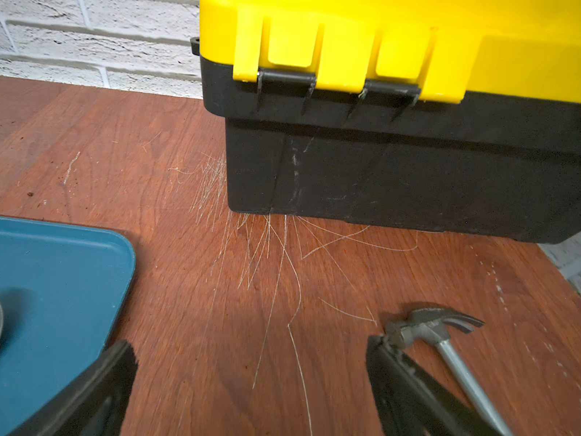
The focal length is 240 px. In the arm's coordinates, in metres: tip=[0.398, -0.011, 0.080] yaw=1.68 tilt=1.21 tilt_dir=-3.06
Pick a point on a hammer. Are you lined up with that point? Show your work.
Hammer: at (437, 328)
Spot straight below the gripper: (248, 390)
Error right in the image: about 0.124 m
Error up in the image: about 0.032 m
Image right, in the arm's axes = (cos(yaw), sin(yaw)) = (cos(1.68), sin(1.68)) = (-0.109, 0.994)
Image up, in the arm's axes = (-sin(yaw), cos(yaw)) = (-0.994, -0.109)
Move = error right * image right + error up * image up = 0.124 * (-0.109, 0.994) + 0.032 * (-0.994, -0.109) = (-0.045, 0.120) m
Target = tip + move = (0.398, -0.011) + (-0.045, 0.120) = (0.353, 0.109) m
Distance to move = sqrt((-0.045)^2 + 0.120^2) = 0.128 m
Lined up (within 0.02 m)? 0.128 >= 0.02, so no
